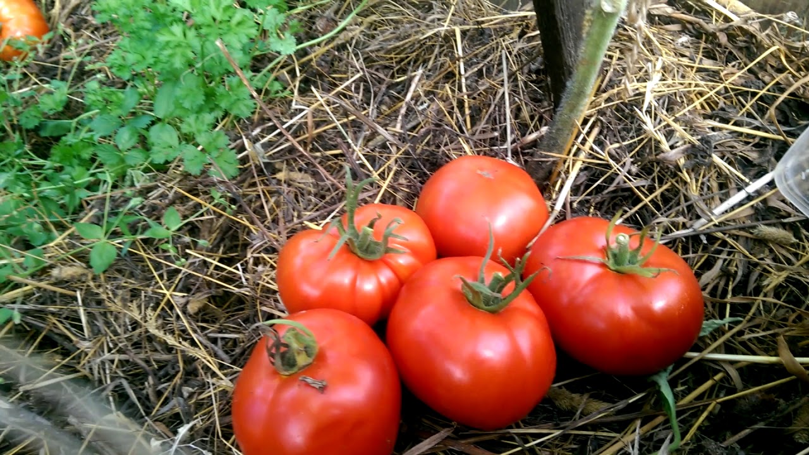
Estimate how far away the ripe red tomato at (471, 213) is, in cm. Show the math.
Endpoints: (415, 209), (548, 209)
Actual size ≈ 7.3 cm
Size in pixels = 548 - 415 = 133 px
Focal length ≈ 540 px
Depth = focal length · actual size / size in pixels = 540 · 7.3 / 133 = 29.6 cm
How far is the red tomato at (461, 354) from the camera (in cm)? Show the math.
Endpoints: (470, 256), (470, 427)
Actual size ≈ 7.6 cm
Size in pixels = 427 - 256 = 171 px
Depth = focal length · actual size / size in pixels = 540 · 7.6 / 171 = 24.0 cm
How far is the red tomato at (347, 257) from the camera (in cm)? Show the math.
Endpoints: (386, 204), (292, 313)
Actual size ≈ 7.2 cm
Size in pixels = √((386 - 292)² + (313 - 204)²) = 144 px
Depth = focal length · actual size / size in pixels = 540 · 7.2 / 144 = 27.0 cm
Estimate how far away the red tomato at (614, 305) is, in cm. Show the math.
Endpoints: (529, 290), (702, 291)
Actual size ≈ 8.3 cm
Size in pixels = √((702 - 529)² + (291 - 290)²) = 173 px
Depth = focal length · actual size / size in pixels = 540 · 8.3 / 173 = 25.9 cm
